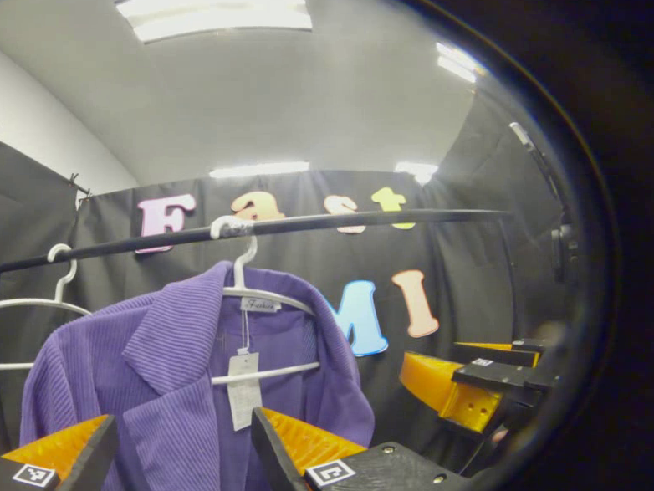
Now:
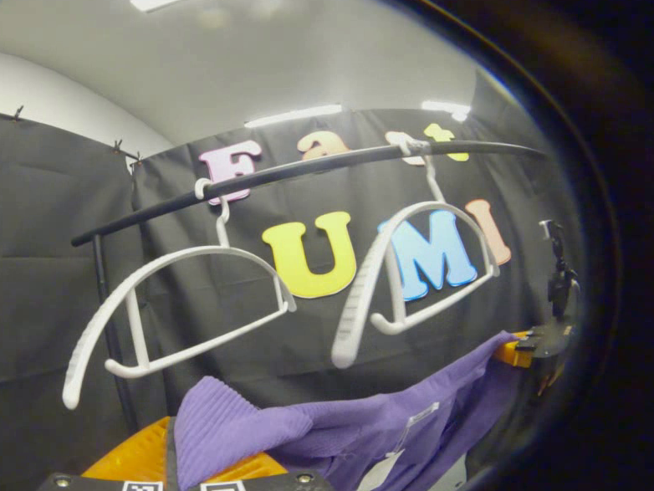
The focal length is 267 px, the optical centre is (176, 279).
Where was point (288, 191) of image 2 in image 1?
[208, 250]
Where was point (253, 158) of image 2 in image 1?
[186, 212]
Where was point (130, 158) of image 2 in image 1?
[81, 193]
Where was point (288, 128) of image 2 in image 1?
[228, 185]
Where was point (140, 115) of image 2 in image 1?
[112, 149]
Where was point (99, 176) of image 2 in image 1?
[44, 207]
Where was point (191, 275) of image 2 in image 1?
hidden
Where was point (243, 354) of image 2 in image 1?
hidden
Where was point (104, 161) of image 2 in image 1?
[54, 193]
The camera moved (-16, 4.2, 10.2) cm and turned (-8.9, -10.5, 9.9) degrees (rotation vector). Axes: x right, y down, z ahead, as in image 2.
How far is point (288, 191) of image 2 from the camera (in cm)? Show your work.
Match in image 1: (208, 250)
Lens distortion: too large to triangulate
Estimated depth ≈ 93.0 cm
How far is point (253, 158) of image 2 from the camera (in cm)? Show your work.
Match in image 1: (186, 212)
Lens distortion: too large to triangulate
Estimated depth ≈ 103.4 cm
